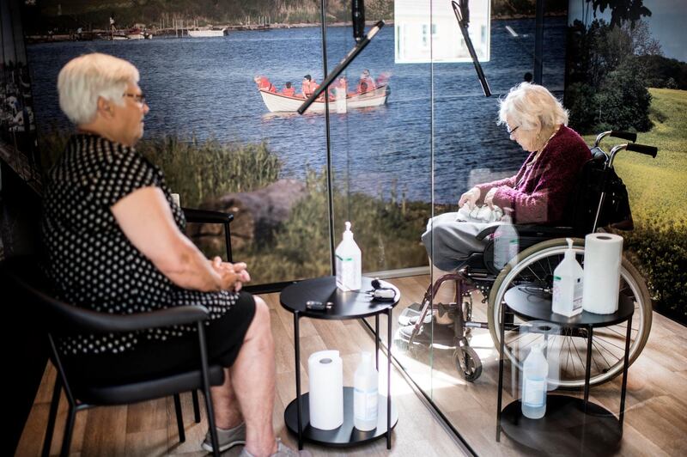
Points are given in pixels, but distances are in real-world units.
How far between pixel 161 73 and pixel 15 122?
82cm

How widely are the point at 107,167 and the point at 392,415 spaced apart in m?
1.43

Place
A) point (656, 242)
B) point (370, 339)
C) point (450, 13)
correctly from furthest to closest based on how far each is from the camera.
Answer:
point (370, 339)
point (450, 13)
point (656, 242)

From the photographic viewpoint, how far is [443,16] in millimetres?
2170

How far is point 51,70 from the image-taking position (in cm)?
337

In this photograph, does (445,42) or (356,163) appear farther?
(356,163)

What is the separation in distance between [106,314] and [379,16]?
1872mm

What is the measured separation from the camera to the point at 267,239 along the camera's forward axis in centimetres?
381

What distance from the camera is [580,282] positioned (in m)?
1.86

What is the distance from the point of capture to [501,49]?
189cm

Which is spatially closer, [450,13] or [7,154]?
[450,13]

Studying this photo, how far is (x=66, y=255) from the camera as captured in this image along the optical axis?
164 centimetres

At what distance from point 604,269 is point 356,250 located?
2.71 feet

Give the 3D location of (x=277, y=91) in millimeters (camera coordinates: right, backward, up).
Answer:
(-380, -3672, 791)

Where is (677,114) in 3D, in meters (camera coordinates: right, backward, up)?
(0.70, -1.33, 0.24)

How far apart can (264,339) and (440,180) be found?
943 mm

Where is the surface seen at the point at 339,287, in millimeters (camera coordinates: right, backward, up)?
(-14, -2248, -208)

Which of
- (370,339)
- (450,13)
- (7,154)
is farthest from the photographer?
(370,339)

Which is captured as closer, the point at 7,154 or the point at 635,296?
the point at 635,296

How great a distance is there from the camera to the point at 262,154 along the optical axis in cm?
371

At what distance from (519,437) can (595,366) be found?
42 centimetres

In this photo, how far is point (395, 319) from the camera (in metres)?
3.06

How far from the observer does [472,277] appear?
233cm
